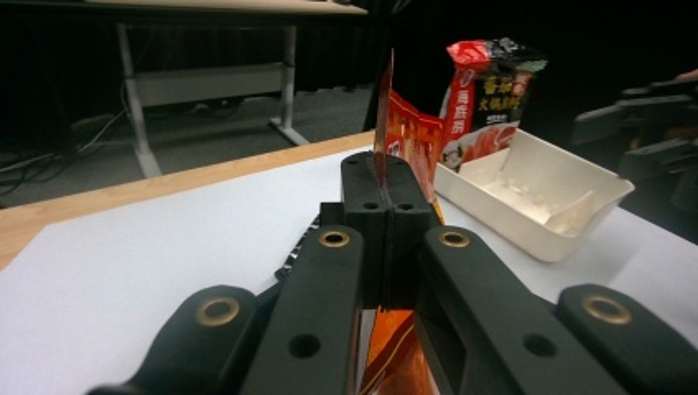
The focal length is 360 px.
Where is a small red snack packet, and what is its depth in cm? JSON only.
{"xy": [497, 65], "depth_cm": 46.1}
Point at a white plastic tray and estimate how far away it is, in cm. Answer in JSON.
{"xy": [542, 195], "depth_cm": 53.4}
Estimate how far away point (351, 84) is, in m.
2.814
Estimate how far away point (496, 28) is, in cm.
118.1
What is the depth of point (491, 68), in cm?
46.3
